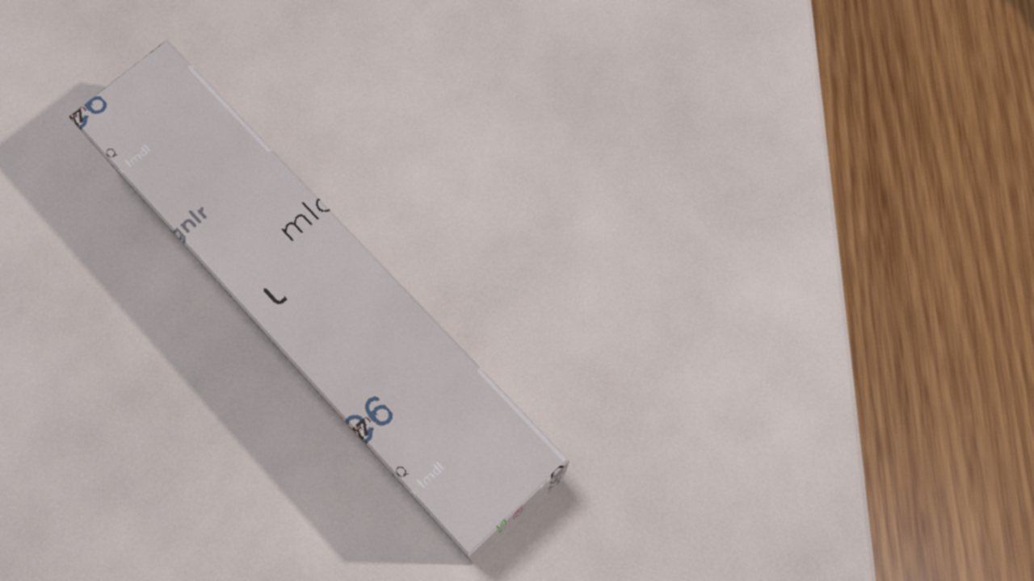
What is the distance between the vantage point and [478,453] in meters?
0.32

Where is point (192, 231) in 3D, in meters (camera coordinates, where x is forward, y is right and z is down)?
(0.343, -0.098, -0.018)

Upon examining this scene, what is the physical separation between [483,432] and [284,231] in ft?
0.28

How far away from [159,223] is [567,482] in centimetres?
16.6

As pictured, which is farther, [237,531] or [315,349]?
[237,531]

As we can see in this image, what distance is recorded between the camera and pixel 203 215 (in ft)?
1.13

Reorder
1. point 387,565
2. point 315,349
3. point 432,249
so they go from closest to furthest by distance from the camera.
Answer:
point 315,349 < point 387,565 < point 432,249

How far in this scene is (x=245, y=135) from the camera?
352 mm

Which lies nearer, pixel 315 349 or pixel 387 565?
pixel 315 349

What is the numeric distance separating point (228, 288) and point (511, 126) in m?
0.12

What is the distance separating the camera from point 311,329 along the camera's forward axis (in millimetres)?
334

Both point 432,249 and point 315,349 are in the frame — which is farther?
point 432,249

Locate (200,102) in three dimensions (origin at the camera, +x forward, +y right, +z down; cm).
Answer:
(35.6, -9.9, -5.9)

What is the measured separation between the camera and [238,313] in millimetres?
383

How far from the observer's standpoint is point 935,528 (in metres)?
1.24

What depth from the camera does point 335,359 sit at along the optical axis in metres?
0.33

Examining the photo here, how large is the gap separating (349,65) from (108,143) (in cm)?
9.5

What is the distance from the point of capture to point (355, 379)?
13.00 inches

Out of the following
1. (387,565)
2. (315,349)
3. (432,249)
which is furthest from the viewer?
(432,249)

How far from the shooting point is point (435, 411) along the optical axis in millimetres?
328

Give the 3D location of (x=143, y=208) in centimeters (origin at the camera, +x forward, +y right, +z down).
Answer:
(39.4, -13.0, -2.9)

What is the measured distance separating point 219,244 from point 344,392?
60 millimetres

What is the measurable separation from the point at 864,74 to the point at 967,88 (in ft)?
0.41
